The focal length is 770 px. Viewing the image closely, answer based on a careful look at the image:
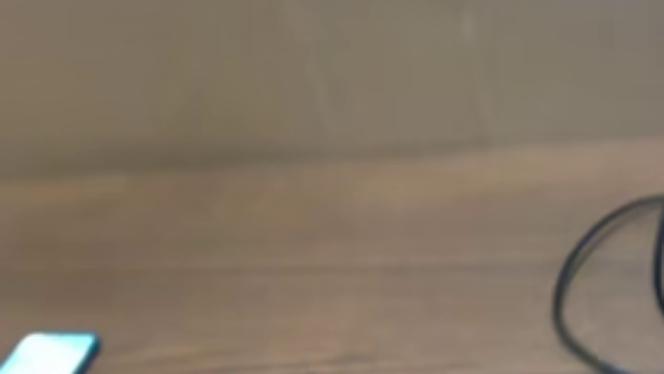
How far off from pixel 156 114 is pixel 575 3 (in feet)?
1.379

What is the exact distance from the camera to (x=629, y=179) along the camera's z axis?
22.85 inches

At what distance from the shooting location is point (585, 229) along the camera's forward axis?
54.4 centimetres

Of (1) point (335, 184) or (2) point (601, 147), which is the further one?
(1) point (335, 184)

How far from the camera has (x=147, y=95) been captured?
0.785 m

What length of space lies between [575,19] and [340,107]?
0.214 m

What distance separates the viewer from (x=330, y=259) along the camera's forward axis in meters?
0.595

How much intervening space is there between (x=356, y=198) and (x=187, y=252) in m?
0.154

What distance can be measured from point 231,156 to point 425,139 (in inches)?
8.16

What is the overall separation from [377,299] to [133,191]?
359mm

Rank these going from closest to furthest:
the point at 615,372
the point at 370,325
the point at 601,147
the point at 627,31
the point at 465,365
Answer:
the point at 615,372, the point at 465,365, the point at 370,325, the point at 627,31, the point at 601,147

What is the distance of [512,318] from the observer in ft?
1.598

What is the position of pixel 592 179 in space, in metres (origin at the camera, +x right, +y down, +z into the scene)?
(0.196, -0.004, 0.593)

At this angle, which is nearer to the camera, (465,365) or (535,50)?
(465,365)

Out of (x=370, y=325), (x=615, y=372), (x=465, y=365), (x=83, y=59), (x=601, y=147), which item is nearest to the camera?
(x=615, y=372)

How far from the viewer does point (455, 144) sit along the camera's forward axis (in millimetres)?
688

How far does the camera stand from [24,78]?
84.5 cm

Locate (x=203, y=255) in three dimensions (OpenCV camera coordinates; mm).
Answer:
(-110, 59, 648)

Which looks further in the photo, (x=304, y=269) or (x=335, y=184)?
(x=335, y=184)

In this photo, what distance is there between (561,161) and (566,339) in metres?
0.205

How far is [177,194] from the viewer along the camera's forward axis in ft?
2.488

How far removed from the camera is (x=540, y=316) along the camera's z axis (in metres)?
0.483

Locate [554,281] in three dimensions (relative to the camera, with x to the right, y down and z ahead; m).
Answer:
(0.146, 0.063, 0.508)
